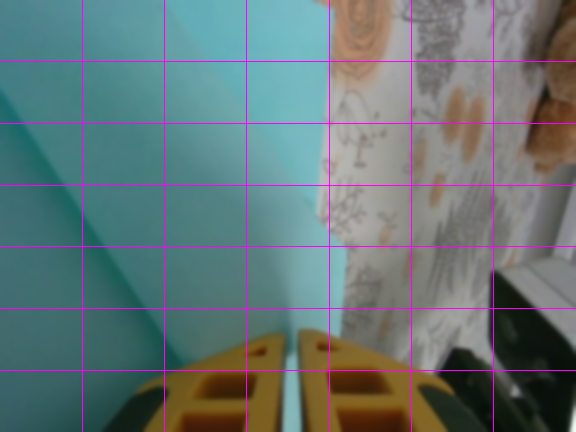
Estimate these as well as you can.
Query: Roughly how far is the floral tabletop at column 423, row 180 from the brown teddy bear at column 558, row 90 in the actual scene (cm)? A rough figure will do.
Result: 17
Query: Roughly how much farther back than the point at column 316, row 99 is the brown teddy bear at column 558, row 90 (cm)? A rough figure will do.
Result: 16
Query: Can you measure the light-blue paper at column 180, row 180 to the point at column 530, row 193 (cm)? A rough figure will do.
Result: 55
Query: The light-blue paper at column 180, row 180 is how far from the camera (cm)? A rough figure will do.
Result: 7
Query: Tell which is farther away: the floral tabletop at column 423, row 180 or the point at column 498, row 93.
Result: point at column 498, row 93
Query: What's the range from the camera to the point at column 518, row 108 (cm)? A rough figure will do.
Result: 30
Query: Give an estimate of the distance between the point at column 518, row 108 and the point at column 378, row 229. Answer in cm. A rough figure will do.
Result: 24
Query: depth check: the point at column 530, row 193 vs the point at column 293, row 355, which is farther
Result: point at column 530, row 193
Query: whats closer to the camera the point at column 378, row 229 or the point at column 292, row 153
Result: point at column 292, row 153
